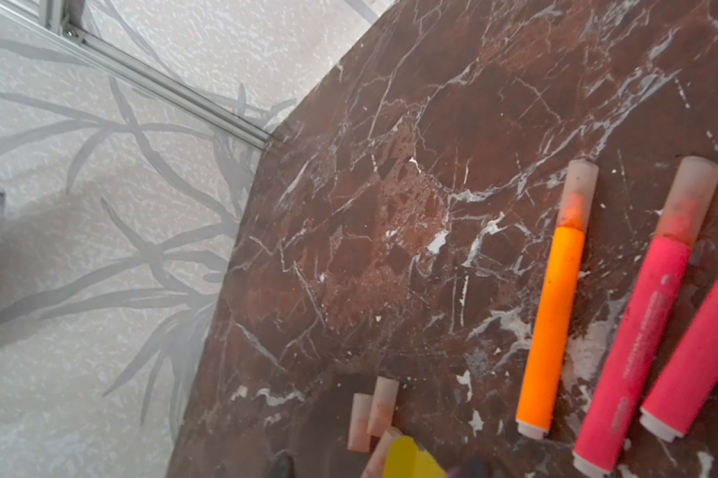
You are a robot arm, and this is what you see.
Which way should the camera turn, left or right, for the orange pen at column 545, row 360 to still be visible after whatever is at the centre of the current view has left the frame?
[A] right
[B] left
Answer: [A]
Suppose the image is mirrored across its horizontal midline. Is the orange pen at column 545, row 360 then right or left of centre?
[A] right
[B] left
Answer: [A]
